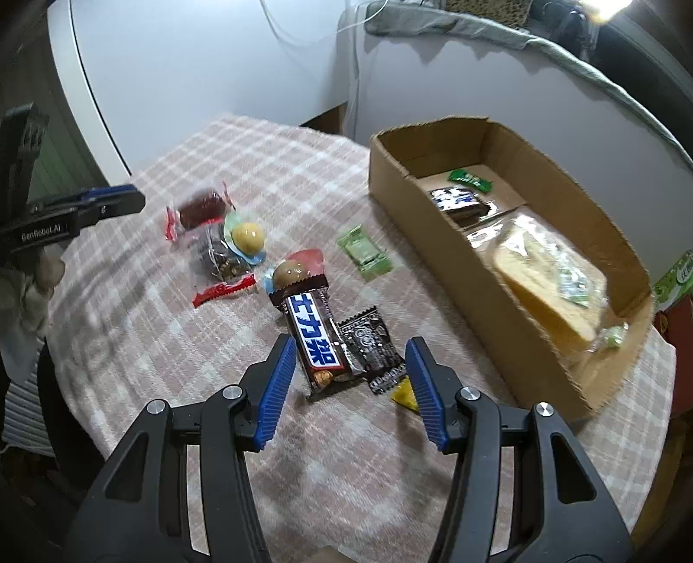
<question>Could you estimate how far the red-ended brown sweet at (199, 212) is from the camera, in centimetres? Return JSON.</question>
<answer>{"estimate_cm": 21.5}</answer>
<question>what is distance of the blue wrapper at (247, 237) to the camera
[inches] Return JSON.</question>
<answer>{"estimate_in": 7.6}</answer>
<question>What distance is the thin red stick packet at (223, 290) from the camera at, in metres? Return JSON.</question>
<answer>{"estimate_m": 0.186}</answer>
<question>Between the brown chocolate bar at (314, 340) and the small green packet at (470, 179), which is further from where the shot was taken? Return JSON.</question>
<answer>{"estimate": "small green packet"}</answer>
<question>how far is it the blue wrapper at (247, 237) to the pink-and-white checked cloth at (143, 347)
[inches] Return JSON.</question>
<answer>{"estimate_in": 5.0}</answer>
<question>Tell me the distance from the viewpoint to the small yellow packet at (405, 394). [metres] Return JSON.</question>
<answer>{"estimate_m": 0.149}</answer>
